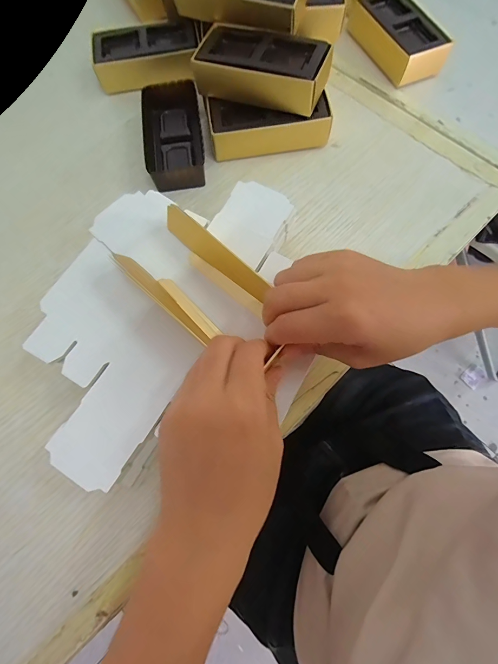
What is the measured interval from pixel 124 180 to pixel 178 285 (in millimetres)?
159

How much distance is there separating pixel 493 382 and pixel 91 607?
109.8cm

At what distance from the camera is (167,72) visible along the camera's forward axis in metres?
0.353

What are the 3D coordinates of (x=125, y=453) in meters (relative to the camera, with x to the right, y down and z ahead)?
(-0.079, 0.078, 0.207)

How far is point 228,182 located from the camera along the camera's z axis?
32.2 cm

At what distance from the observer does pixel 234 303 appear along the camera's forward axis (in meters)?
0.241

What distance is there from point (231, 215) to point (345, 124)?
0.185 metres

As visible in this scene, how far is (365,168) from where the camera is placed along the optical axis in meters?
0.326

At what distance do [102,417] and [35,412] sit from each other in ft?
0.285

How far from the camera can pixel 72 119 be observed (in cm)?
35.9

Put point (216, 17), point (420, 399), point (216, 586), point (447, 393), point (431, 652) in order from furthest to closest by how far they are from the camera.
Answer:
1. point (447, 393)
2. point (420, 399)
3. point (216, 17)
4. point (431, 652)
5. point (216, 586)

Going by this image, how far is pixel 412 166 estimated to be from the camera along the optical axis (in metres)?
0.323

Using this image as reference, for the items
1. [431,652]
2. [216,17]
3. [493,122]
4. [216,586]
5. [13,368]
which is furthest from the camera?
[493,122]

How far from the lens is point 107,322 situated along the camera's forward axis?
0.785 ft

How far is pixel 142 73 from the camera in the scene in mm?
354

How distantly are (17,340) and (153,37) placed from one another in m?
0.352

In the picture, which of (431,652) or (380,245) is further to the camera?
(380,245)

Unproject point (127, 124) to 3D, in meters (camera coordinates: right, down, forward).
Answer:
(-0.130, -0.222, 0.347)

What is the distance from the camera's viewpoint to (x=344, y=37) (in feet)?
1.255

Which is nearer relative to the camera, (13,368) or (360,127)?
(13,368)

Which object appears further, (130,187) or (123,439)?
(130,187)

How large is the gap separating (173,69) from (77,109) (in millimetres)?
117

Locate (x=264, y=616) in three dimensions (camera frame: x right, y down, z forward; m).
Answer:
(0.017, 0.320, 0.363)
